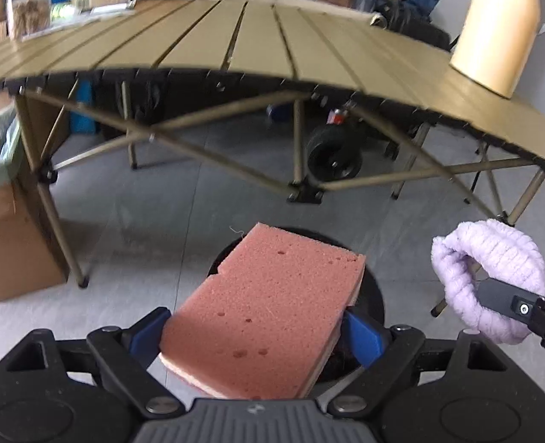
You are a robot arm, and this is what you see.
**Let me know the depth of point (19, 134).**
41.0cm

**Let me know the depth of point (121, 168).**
89.2cm

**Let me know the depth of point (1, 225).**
41.5cm

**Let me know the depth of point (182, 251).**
71.9cm

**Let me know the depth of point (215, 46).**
29.0cm

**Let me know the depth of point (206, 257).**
72.0cm

